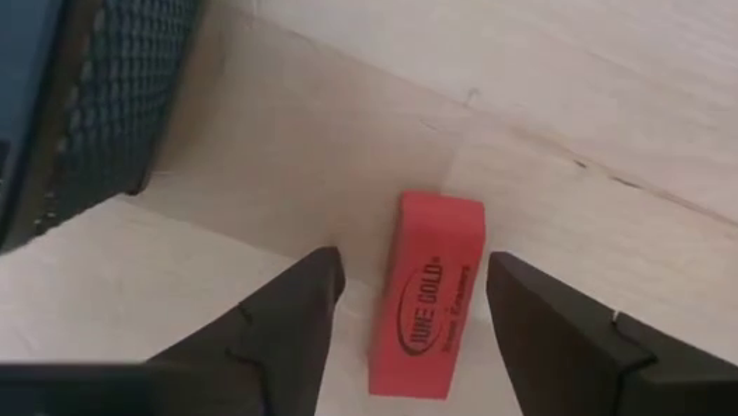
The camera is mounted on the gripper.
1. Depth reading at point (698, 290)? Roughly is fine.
about 11 cm
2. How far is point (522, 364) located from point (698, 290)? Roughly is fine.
about 6 cm
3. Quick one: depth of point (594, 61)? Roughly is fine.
about 9 cm
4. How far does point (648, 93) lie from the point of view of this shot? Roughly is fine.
about 10 cm
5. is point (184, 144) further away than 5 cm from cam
yes
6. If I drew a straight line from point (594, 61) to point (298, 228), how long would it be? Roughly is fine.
about 7 cm
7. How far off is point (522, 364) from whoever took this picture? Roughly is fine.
about 9 cm
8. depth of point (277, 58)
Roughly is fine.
about 8 cm
